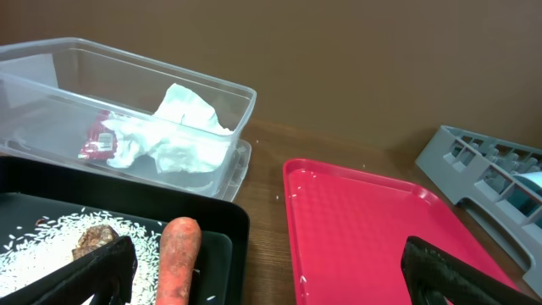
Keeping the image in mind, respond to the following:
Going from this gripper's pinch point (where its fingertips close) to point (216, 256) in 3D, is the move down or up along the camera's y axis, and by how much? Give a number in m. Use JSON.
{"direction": "down", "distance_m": 0.073}

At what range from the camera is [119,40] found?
0.535 metres

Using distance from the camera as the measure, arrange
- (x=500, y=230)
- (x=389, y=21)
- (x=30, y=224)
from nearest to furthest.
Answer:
(x=30, y=224) < (x=500, y=230) < (x=389, y=21)

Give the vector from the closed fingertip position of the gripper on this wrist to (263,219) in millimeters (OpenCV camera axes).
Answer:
(-9, 52, 258)

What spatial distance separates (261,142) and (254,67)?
6.30 inches

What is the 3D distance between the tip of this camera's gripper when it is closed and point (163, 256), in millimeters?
184

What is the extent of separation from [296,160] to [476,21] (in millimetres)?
435

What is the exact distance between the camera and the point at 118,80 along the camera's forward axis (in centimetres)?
46.5

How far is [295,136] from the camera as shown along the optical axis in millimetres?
593

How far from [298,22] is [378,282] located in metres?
0.450

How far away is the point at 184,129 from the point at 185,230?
0.106 metres

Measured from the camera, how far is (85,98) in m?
0.286

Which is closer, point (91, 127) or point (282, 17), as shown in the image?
point (91, 127)

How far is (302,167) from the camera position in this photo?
47.7 centimetres

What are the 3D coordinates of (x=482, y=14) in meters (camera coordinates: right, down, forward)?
(0.395, -0.259, 0.508)

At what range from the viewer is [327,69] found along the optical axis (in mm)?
563

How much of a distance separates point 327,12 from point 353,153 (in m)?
0.289

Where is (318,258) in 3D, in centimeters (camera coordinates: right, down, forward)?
(5.6, 12.3, 31.9)

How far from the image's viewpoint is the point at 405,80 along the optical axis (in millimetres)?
572

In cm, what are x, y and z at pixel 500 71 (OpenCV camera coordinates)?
(47.4, -16.9, 56.3)

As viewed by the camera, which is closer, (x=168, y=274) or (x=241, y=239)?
(x=168, y=274)

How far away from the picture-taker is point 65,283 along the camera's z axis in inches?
2.52

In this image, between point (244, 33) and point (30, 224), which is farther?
point (244, 33)

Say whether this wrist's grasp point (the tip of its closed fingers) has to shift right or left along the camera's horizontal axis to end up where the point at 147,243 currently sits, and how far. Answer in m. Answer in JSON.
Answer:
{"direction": "left", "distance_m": 0.123}

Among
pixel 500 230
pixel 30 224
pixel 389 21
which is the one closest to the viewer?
pixel 30 224

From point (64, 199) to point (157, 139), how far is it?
11.4 cm

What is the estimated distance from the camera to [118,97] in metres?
0.483
